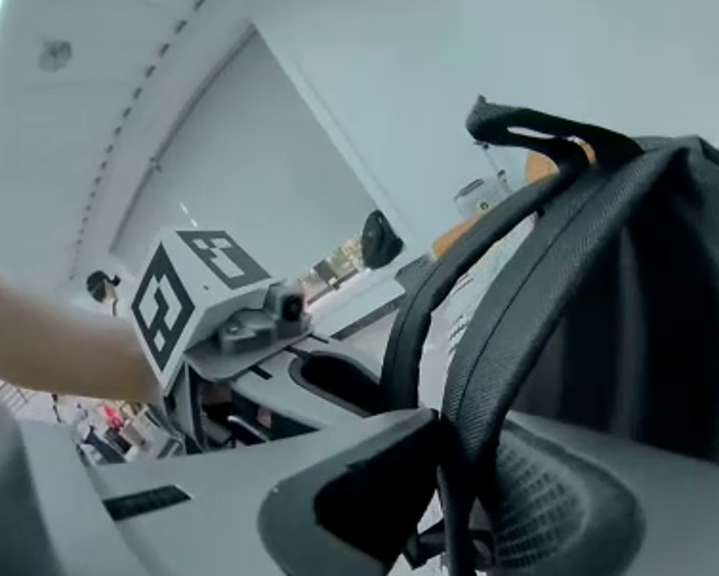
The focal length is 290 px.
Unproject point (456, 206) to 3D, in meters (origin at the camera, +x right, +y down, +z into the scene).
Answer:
(0.729, -0.631, 2.090)

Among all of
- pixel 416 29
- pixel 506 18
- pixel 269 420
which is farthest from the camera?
pixel 416 29

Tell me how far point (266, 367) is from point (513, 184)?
2150 millimetres

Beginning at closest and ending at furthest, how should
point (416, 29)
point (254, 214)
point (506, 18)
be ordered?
1. point (506, 18)
2. point (416, 29)
3. point (254, 214)

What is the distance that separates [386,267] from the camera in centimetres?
254.9

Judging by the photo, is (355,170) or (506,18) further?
(355,170)

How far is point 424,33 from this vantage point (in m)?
1.58

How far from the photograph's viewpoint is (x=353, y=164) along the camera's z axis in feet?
7.35

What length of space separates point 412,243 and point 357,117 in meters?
1.10

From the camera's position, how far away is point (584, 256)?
2.91 inches

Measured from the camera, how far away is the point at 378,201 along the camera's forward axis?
2.31 m

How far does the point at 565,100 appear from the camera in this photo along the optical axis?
1397mm

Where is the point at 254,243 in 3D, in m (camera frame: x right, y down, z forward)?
(-1.160, -0.471, 3.250)

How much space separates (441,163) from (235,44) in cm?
228.8

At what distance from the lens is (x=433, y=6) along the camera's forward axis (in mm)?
1459

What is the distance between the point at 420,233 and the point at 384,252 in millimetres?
364

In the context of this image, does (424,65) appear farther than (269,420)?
Yes

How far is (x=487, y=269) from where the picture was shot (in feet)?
3.43

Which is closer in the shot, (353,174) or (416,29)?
(416,29)

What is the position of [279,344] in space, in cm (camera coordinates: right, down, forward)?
(-5.6, 3.9, 20.9)

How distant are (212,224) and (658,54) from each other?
14.626 feet

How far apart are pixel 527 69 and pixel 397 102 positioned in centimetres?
96.3

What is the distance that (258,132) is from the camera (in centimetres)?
263.2
